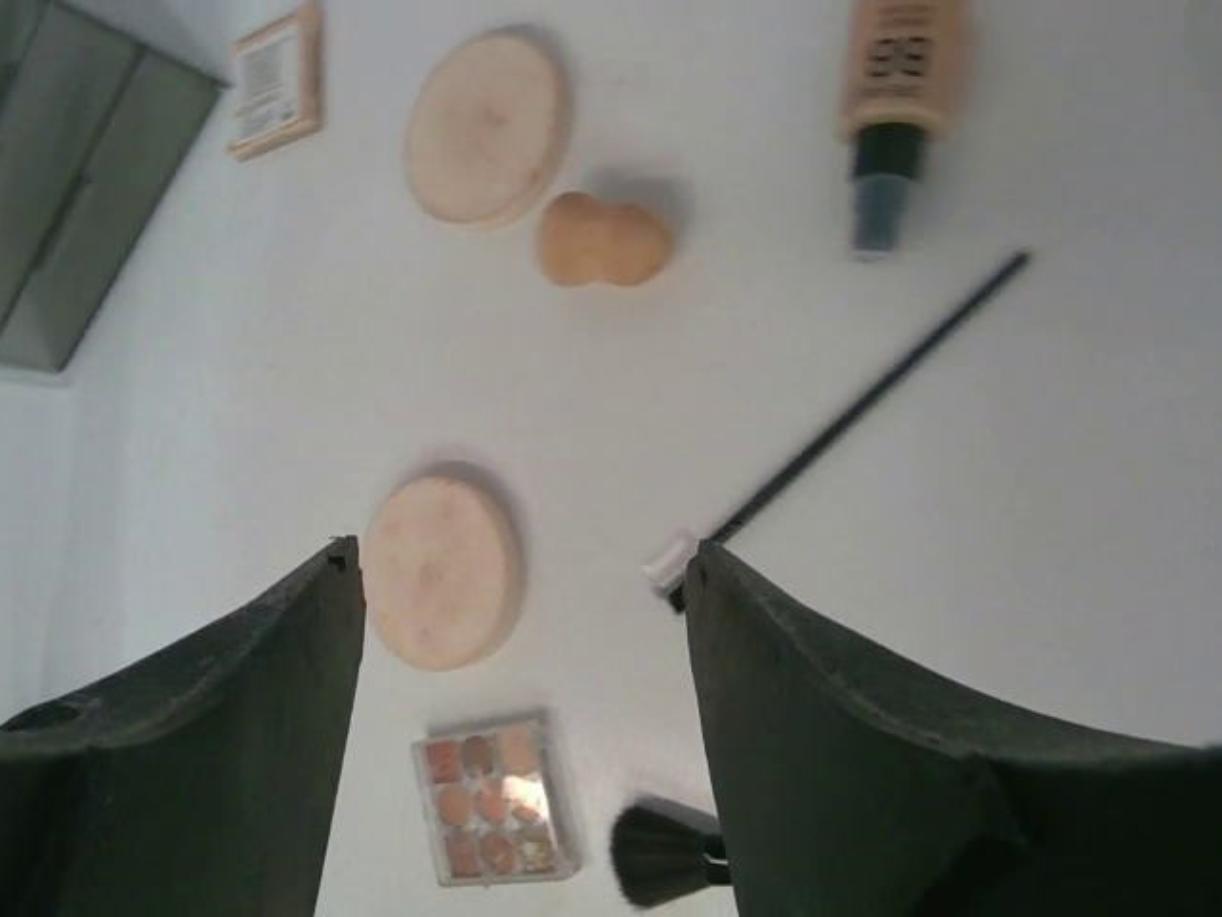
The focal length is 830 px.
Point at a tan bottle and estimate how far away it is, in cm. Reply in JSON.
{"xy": [898, 79], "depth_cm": 26.0}
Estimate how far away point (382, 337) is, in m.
0.423
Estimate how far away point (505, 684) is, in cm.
37.0
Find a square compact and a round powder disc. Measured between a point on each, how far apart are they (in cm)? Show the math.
Square compact: at (275, 81), depth: about 46.6 cm
Round powder disc: at (438, 572), depth: about 38.0 cm
Gap in the image plane: about 28.6 cm
Depth gap = 46.6 - 38.0 = 8.6 cm
Straight-line distance = sqrt(gap in the image plane^2 + depth gap^2) = sqrt(28.6^2 + 8.6^2) = 29.9 cm
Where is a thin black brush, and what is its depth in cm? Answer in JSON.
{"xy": [852, 417], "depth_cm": 29.3}
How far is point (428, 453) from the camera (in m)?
0.402
